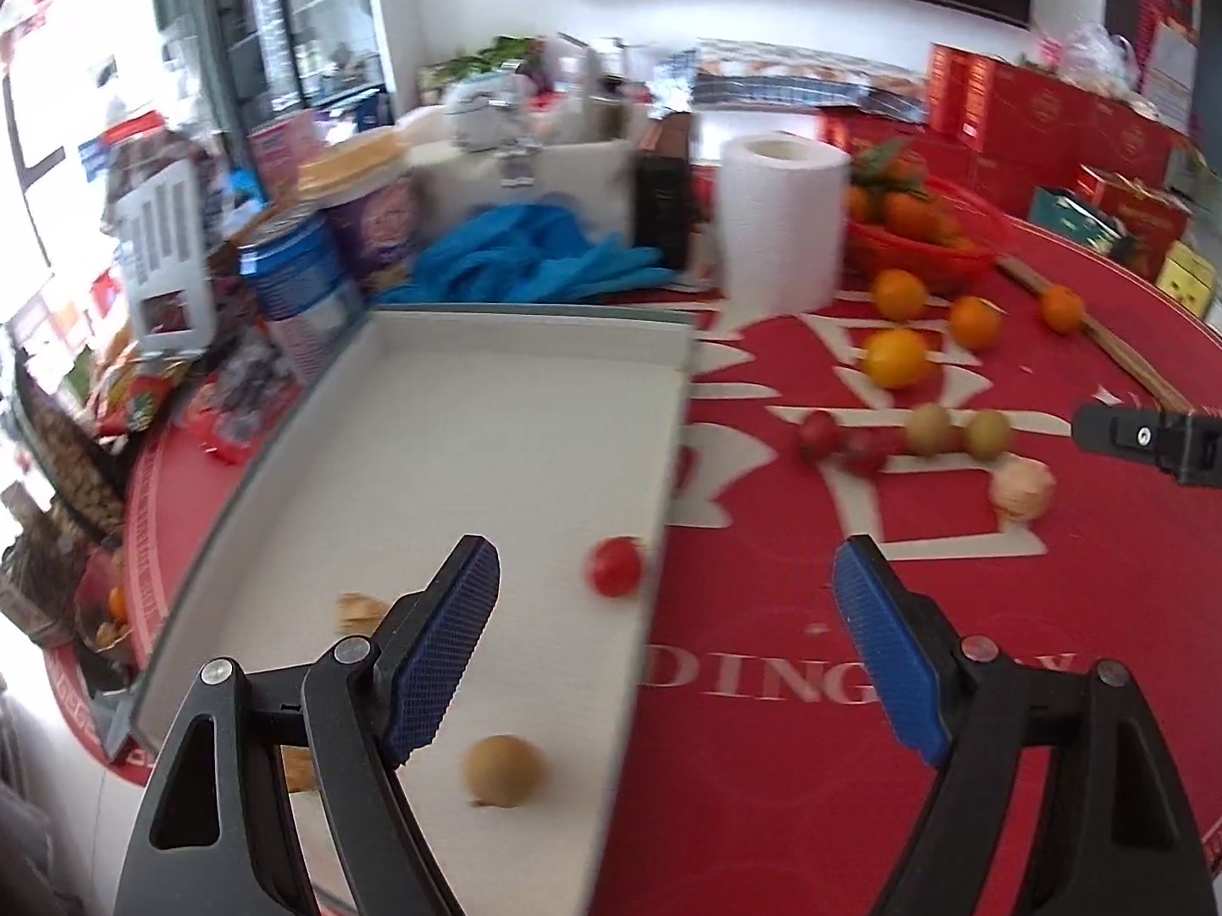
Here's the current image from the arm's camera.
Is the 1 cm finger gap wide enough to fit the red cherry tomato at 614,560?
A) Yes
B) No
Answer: B
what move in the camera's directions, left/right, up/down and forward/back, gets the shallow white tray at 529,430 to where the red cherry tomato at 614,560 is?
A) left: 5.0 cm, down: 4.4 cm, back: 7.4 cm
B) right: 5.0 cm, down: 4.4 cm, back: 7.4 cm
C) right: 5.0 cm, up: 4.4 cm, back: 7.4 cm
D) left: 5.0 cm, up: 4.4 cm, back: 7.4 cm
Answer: B
